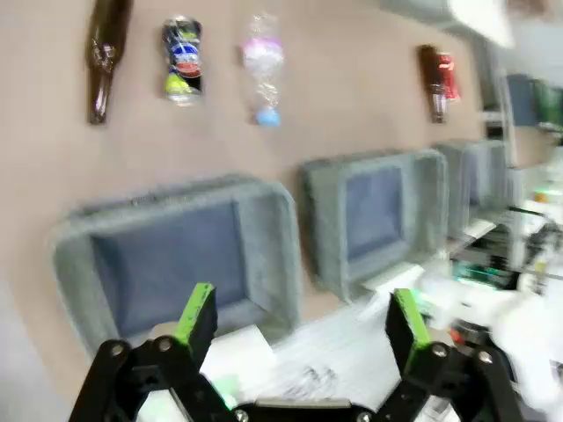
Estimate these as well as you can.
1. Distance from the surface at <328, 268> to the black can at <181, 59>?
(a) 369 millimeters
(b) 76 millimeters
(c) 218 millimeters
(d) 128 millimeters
a
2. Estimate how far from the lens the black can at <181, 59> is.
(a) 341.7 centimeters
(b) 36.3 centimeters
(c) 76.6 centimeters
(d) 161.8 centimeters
b
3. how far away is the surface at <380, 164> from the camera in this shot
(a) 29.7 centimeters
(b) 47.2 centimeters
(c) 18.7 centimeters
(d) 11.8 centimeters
b
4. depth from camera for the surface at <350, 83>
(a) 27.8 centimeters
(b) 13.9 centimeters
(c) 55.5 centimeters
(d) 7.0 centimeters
c
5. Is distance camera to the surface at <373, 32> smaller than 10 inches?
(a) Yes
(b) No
b
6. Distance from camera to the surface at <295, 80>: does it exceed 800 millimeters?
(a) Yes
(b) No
b
